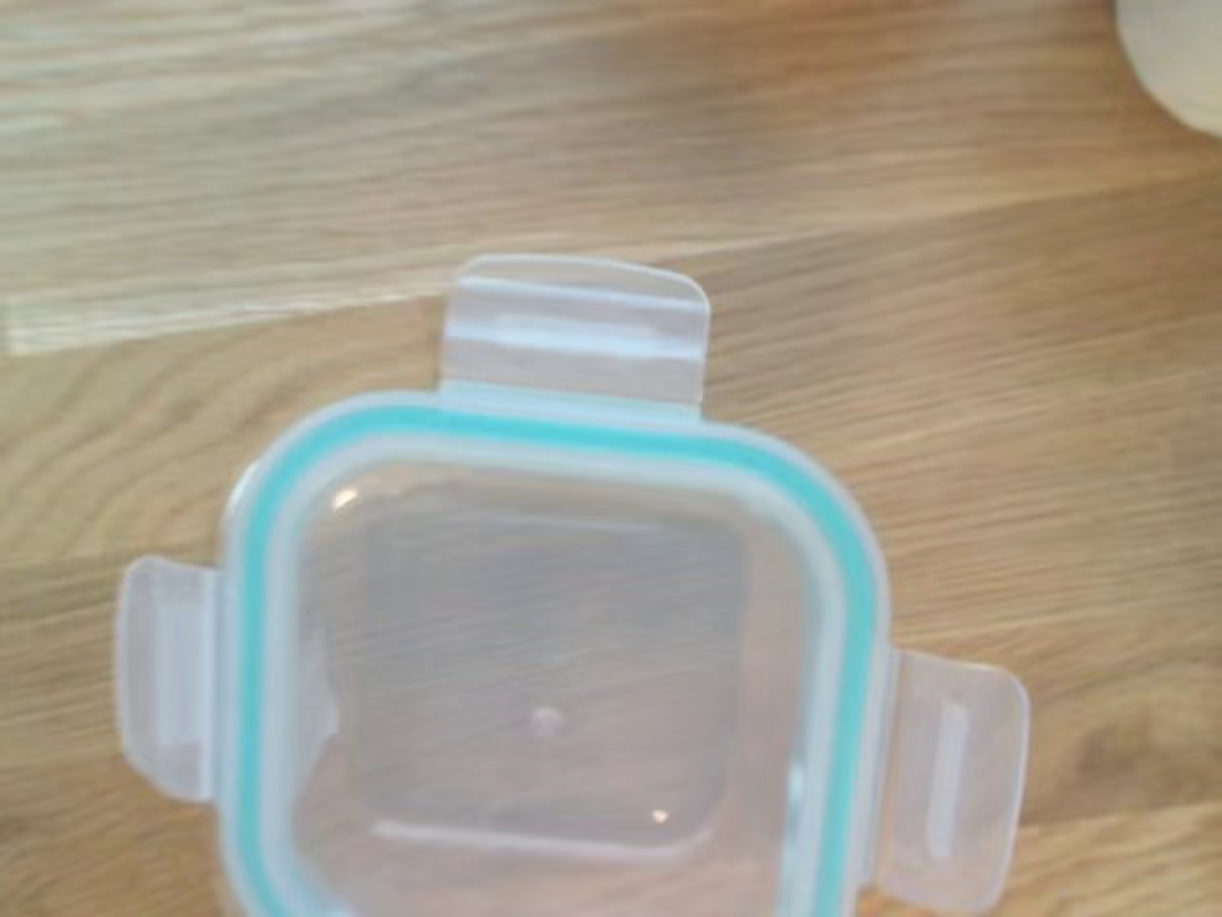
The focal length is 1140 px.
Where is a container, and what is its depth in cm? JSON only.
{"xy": [531, 648], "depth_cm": 28.5}
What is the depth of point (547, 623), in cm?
28.4
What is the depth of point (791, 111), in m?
0.27
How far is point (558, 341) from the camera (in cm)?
27.6
